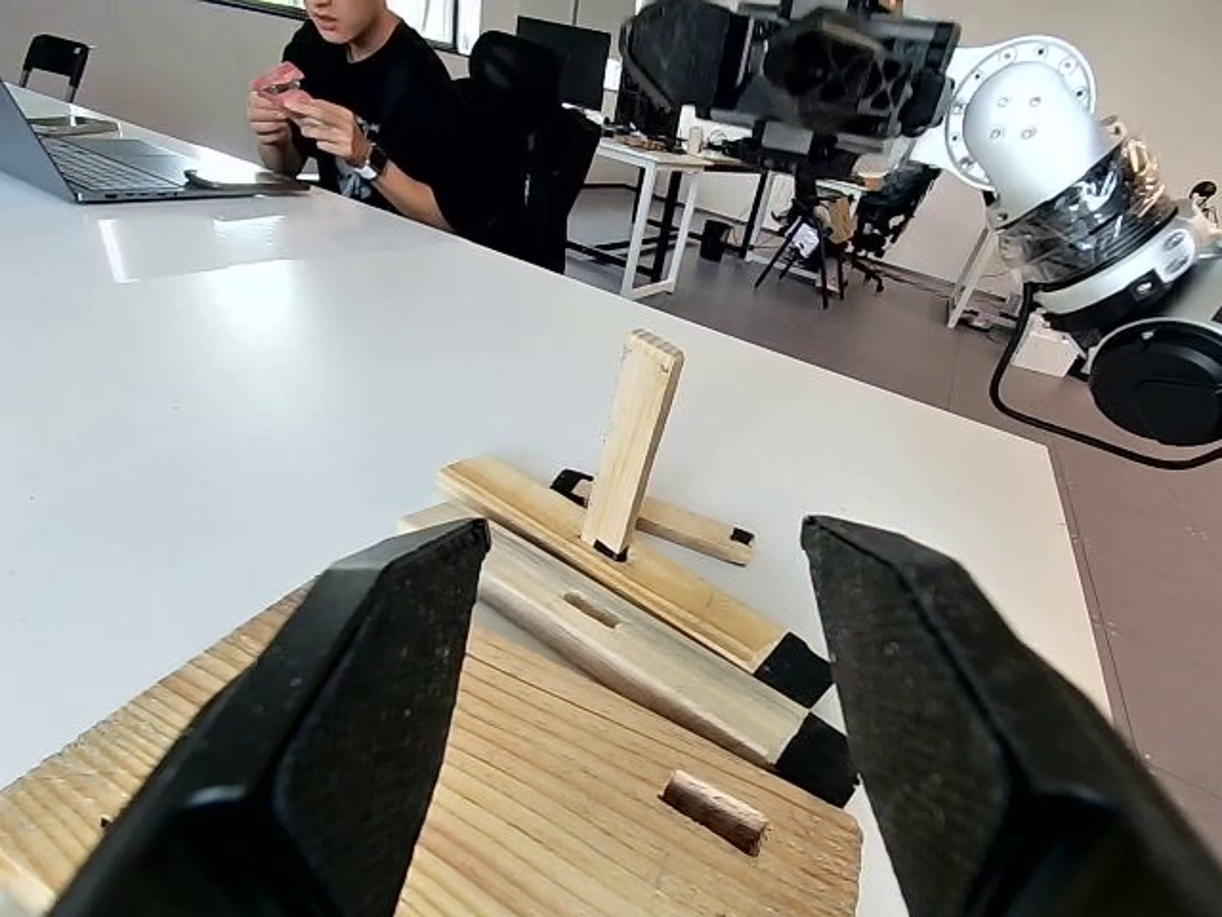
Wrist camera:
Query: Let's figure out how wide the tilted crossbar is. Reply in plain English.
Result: Around 2.5 centimeters across.
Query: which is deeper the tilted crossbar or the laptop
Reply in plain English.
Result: The laptop, I'd say.
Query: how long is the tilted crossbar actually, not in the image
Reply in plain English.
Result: Roughly 11.0 centimeters.
